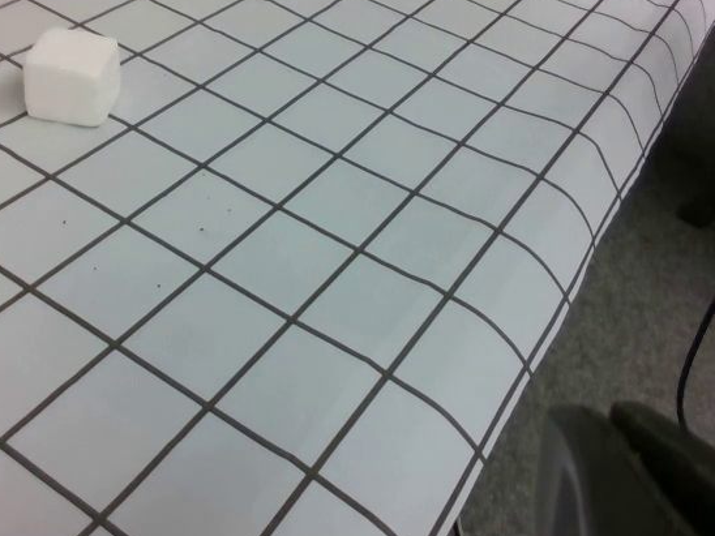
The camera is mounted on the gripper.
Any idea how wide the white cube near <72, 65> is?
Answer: approximately 4.4 centimeters
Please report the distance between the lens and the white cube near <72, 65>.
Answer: approximately 34.7 centimeters
